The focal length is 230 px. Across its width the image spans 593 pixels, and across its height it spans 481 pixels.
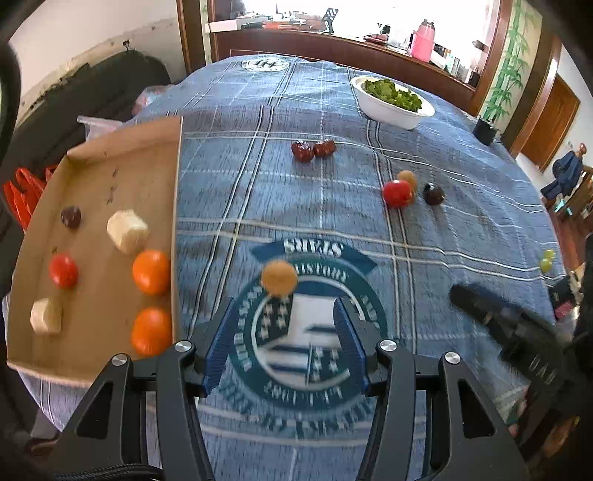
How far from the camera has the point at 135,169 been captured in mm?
229

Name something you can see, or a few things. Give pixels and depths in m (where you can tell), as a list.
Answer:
- blue plaid tablecloth (463, 236): 0.202 m
- small round tan-brown fruit (279, 278): 0.153 m
- dark round fruit (70, 216)
- shallow brown cardboard tray (100, 166): 0.232 m
- red tomato (64, 269)

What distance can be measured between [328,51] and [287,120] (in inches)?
25.09

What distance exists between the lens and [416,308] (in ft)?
0.53

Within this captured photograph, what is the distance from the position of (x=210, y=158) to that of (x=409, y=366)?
0.883 feet

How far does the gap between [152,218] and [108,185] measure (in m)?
0.10

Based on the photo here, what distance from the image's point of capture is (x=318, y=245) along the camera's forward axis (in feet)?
0.62

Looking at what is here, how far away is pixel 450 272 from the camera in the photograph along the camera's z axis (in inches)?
7.00

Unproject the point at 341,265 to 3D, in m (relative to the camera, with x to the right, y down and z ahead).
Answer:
(0.045, 0.018, 0.181)

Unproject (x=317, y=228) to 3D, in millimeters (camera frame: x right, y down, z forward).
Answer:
(28, -12, 199)

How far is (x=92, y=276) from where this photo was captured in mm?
153

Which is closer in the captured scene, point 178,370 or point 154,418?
point 178,370

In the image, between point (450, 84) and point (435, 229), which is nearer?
point (435, 229)

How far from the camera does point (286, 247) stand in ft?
0.62

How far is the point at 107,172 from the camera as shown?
0.22 m

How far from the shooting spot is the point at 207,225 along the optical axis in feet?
0.65

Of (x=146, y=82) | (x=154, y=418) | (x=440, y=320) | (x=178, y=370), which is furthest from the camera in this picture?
(x=146, y=82)

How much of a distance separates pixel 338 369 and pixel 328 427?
4.4cm
